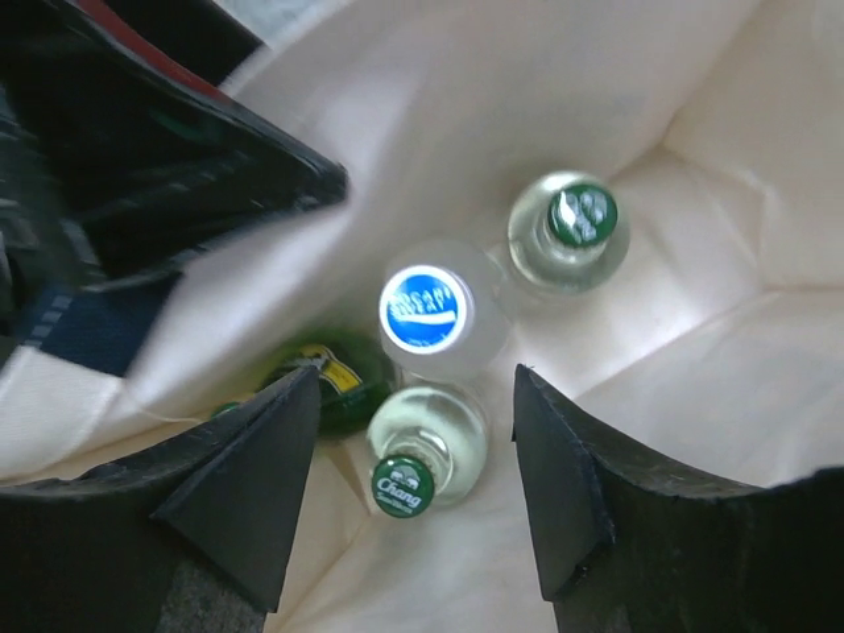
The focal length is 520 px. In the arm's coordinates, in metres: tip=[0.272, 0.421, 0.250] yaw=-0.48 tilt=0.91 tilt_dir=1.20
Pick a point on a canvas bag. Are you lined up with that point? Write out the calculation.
Canvas bag: pixel (702, 104)
Going straight down, the gripper lands at: (434, 367)
Gap right in the image ≈ 0.130 m
Gap up in the image ≈ 0.133 m
Image right, in the arm's axes = (cos(yaw), sin(yaw)) = (cos(-0.48), sin(-0.48)) = (0.887, -0.462)
Image up, in the arm's axes = (-sin(yaw), cos(yaw)) = (0.462, 0.887)
Move = gap right * image right + gap up * image up = 0.130 * (0.887, -0.462) + 0.133 * (0.462, 0.887) = (0.177, 0.058) m
New position = tip + move = (0.272, 0.421) + (0.177, 0.058) = (0.449, 0.479) m
Distance to move = sqrt(0.177^2 + 0.058^2) = 0.186 m
Lined up (within 0.02 m)? 0.186 >= 0.02, so no
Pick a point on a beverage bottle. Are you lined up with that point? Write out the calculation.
Beverage bottle: pixel (429, 438)
Going straight down, the gripper lands at: (434, 367)
Gap right in the image ≈ -0.010 m
Gap up in the image ≈ -0.037 m
Image right, in the arm's axes = (cos(yaw), sin(yaw)) = (cos(-0.48), sin(-0.48)) = (0.887, -0.462)
Image up, in the arm's axes = (-sin(yaw), cos(yaw)) = (0.462, 0.887)
Move = gap right * image right + gap up * image up = -0.010 * (0.887, -0.462) + (-0.037) * (0.462, 0.887) = (-0.026, -0.028) m
New position = tip + move = (0.272, 0.421) + (-0.026, -0.028) = (0.246, 0.393) m
Distance to move = sqrt((-0.026)^2 + (-0.028)^2) = 0.038 m
Lined up (within 0.02 m)? 0.038 >= 0.02, so no
